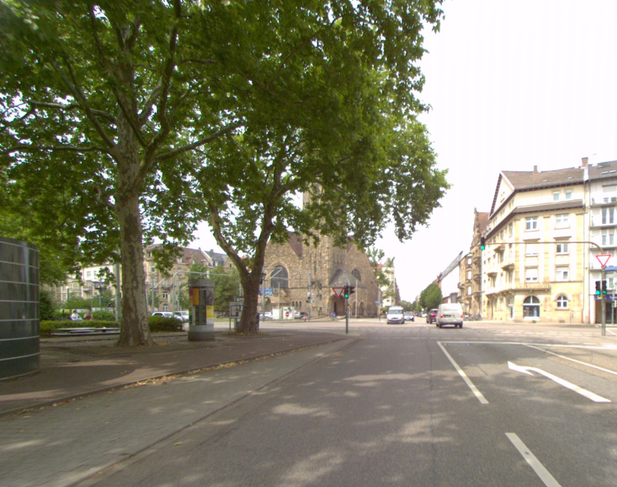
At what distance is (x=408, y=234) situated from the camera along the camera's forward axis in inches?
865

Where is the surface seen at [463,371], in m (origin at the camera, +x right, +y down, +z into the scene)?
(4.10, 3.33, 8.88)

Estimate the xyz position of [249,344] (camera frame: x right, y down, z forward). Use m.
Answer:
(-2.46, 4.53, 17.24)

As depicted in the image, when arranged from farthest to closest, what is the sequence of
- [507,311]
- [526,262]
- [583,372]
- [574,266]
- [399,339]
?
[507,311] → [526,262] → [574,266] → [399,339] → [583,372]

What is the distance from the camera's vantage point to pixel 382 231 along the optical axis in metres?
26.7

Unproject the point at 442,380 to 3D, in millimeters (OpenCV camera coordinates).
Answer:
(3051, 3090, 7753)

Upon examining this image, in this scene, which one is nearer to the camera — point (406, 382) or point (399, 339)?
point (406, 382)

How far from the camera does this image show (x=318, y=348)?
16135 mm

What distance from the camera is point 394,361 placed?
1129 centimetres

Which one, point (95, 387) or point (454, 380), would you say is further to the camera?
point (95, 387)

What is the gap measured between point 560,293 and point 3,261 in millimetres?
51810

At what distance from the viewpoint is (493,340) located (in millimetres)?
16671

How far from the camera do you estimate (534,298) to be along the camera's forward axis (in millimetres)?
45126

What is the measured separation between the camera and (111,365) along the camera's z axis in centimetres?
1137

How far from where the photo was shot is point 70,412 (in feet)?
23.7

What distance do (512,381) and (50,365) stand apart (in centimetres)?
1211

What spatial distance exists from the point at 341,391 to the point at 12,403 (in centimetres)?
573

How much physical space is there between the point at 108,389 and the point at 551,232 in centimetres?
5186

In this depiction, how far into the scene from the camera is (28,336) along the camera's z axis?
912cm

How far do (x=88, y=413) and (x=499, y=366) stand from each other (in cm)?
924

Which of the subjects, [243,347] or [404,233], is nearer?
[243,347]

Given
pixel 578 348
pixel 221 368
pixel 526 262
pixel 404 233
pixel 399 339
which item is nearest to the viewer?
pixel 221 368

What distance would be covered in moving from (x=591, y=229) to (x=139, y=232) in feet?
163
